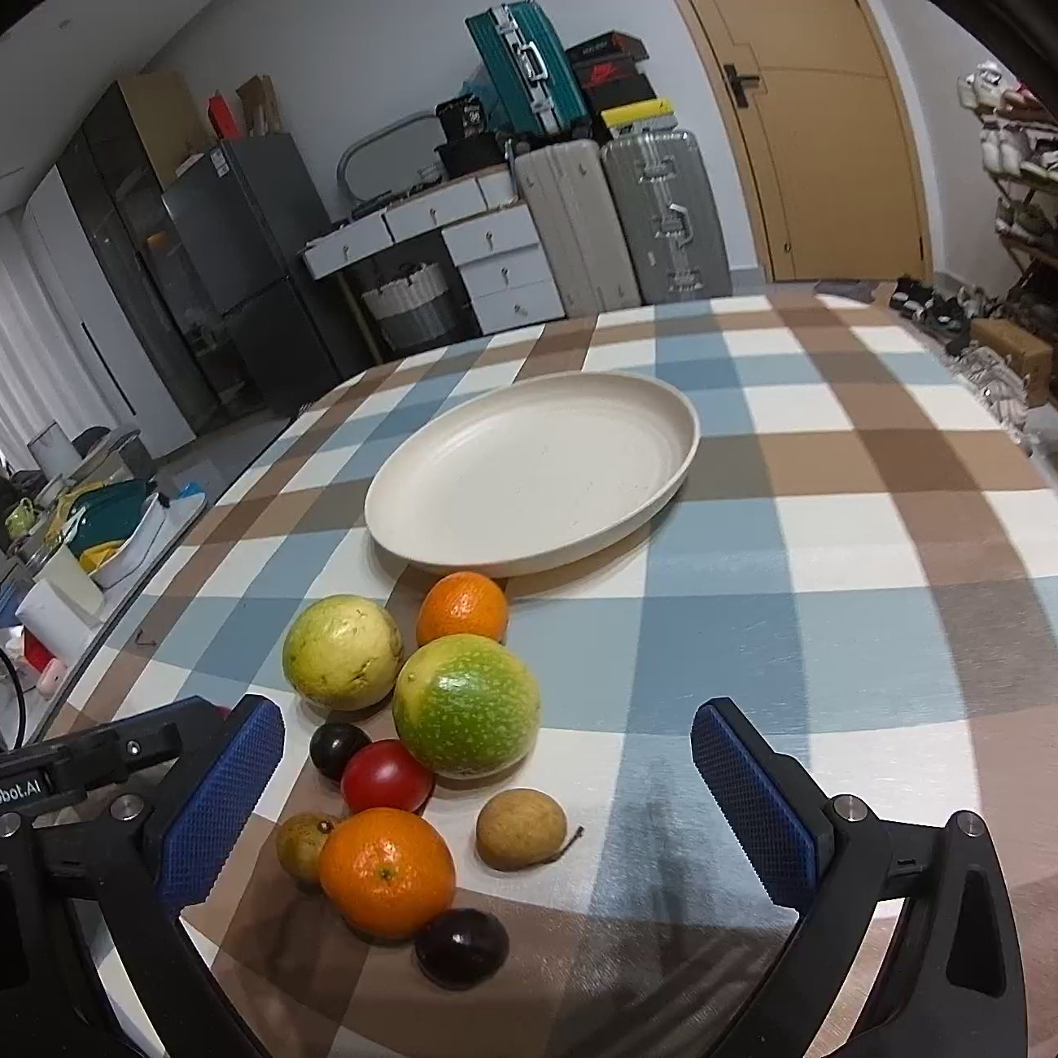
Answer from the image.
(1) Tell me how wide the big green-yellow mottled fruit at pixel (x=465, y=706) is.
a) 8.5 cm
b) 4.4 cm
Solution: b
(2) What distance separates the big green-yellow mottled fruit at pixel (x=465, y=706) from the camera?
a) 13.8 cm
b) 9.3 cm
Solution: a
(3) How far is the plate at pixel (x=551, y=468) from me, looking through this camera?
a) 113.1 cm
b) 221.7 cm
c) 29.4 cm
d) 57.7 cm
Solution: c
